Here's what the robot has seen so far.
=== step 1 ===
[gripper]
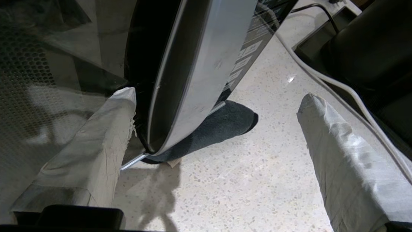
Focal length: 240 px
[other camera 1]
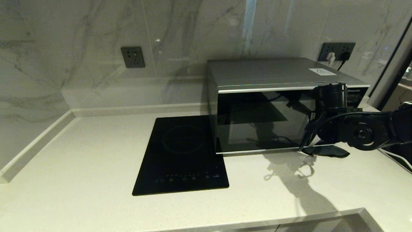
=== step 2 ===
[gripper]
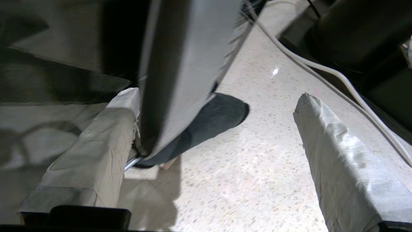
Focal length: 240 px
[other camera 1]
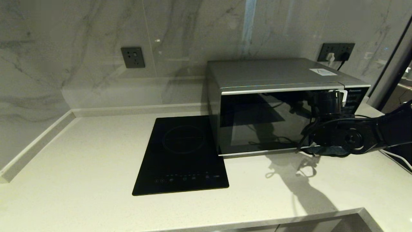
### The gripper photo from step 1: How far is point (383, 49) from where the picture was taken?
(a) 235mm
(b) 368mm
(b)

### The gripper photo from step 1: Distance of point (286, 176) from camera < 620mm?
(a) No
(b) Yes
(b)

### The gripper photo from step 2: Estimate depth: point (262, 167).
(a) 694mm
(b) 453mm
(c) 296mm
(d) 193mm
(c)

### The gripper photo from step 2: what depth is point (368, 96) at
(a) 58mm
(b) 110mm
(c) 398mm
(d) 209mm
(c)

